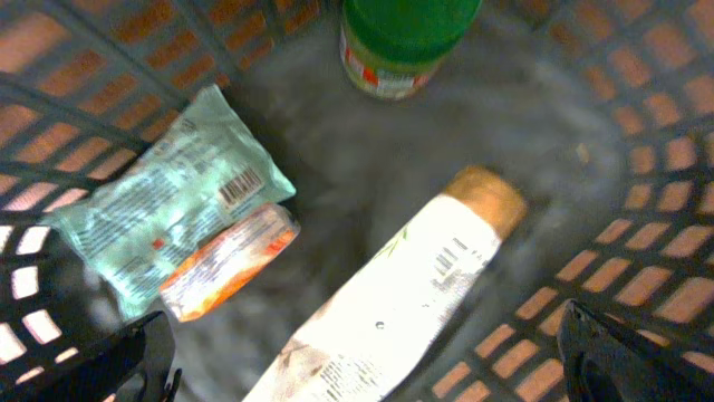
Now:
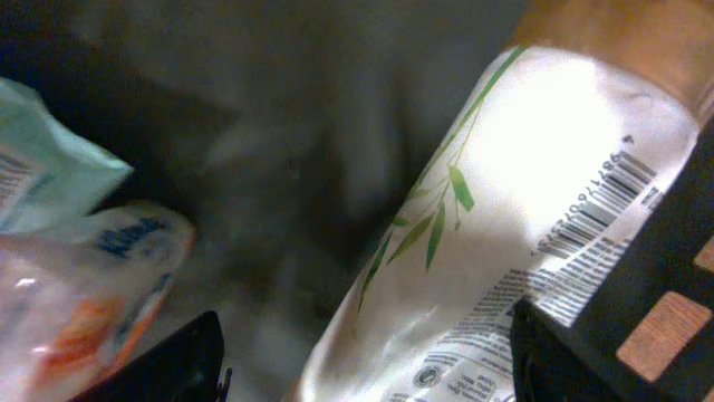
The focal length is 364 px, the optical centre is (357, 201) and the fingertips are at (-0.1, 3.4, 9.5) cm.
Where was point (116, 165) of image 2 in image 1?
[290, 191]
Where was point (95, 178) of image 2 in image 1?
[280, 193]
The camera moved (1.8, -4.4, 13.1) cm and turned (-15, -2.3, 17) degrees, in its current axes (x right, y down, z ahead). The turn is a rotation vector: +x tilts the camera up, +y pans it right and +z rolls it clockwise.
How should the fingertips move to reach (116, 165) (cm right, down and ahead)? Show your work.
In image 1: (290, 191)
Lens distortion: small
With the camera's turn undone = (290, 191) rotated by (15, 2.3, -17) degrees = (288, 113)
Disparity in x = 288 - 116 = 172 px
Pixels from centre = 288 - 357 = -69 px
Depth = (focal length * move right - pixels from centre * move ahead) / disparity = (364 * 1.8 - (-69) * 13.1) / 172 = (655.2 - (-903.9)) / 172 = 1559.1 / 172 = 9.1 cm
Right of the camera = (x - centre x) * depth / focal length = (116 - 357) * 9.1 / 364 = -6.0 cm
Down from the camera = (y - centre y) * depth / focal length = (165 - 201) * 9.1 / 364 = -0.9 cm
Offset = (right, down, depth) - fingertips = (-6.0, -0.9, 9.1) - (-0.1, 3.4, 9.5) = (-5.9, -4.3, -0.4) cm
Is that point where the fingertips would close? no
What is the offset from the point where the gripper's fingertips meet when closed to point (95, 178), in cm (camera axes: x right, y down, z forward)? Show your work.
In image 1: (280, 193)
Lens distortion: small
With the camera's turn undone = (280, 193) rotated by (15, 2.3, -17) degrees = (279, 119)
Disparity in x = 279 - 95 = 184 px
Pixels from centre = 279 - 357 = -78 px
Depth = (focal length * move right - pixels from centre * move ahead) / disparity = (364 * 1.8 - (-78) * 13.1) / 184 = (655.2 - (-1021.8)) / 184 = 1677 / 184 = 9.1 cm
Right of the camera = (x - centre x) * depth / focal length = (95 - 357) * 9.1 / 364 = -6.5 cm
Down from the camera = (y - centre y) * depth / focal length = (178 - 201) * 9.1 / 364 = -0.6 cm
Offset = (right, down, depth) - fingertips = (-6.5, -0.6, 9.1) - (-0.1, 3.4, 9.5) = (-6.4, -4.0, -0.4) cm
Is that point where the fingertips would close? no
